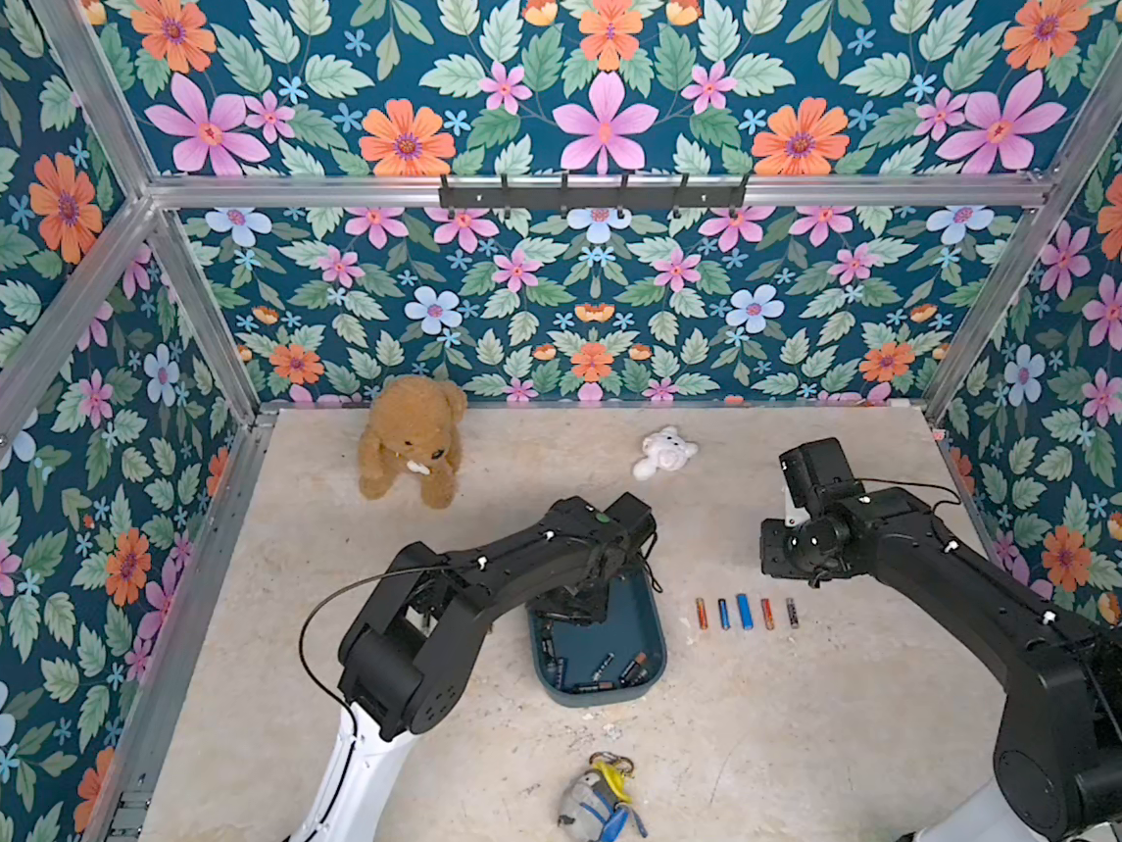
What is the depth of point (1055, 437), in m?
0.98
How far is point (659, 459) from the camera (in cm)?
111.7
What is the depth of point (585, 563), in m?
0.70
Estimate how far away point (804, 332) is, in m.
1.16
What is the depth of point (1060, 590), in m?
0.97
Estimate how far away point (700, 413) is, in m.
1.23
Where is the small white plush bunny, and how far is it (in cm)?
(663, 449), 112.7 cm
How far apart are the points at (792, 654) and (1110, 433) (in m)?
0.48
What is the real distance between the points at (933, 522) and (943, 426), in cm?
73.4
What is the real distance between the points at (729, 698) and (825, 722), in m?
0.12
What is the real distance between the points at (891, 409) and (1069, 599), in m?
0.41
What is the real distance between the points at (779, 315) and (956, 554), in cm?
63.9
